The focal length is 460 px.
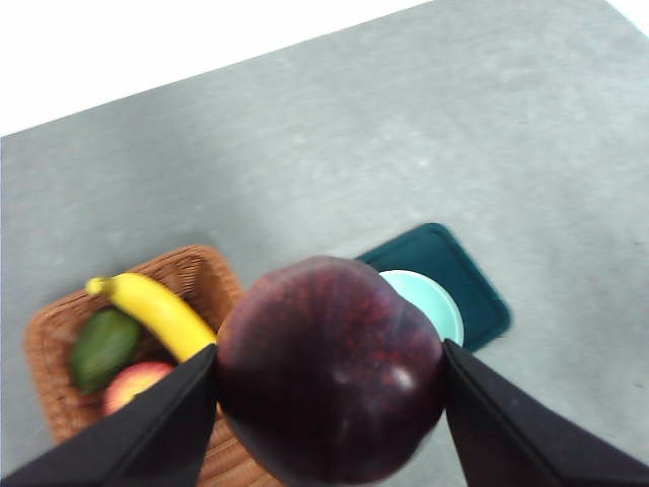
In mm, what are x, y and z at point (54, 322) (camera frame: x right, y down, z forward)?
(-265, 74, 442)

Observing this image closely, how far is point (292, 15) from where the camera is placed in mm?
676

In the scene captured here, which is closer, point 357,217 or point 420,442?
point 420,442

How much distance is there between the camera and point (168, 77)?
2.135 feet

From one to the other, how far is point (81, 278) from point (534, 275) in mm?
543

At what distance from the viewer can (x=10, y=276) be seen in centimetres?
51.2

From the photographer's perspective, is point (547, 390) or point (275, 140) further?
point (275, 140)

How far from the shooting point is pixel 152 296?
44.1 cm

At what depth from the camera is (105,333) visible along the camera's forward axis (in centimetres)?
43.2

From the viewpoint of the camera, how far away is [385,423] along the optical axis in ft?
0.32

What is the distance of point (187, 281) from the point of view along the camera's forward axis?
0.50 metres

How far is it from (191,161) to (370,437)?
56.3 cm

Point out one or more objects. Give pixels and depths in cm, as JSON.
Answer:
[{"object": "wicker basket", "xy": [198, 268], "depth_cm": 48.9}, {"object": "glossy dark maroon plum", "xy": [330, 370], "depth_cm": 9.8}, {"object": "green fruit", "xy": [102, 346], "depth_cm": 42.7}, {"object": "teal bowl", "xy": [431, 305], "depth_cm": 51.2}]

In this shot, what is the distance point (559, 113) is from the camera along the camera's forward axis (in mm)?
723

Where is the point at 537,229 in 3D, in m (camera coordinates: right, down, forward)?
(0.276, -0.019, 0.620)

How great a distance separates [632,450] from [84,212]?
68.2 centimetres

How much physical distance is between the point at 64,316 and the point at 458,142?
543 mm

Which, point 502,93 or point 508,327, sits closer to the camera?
point 508,327
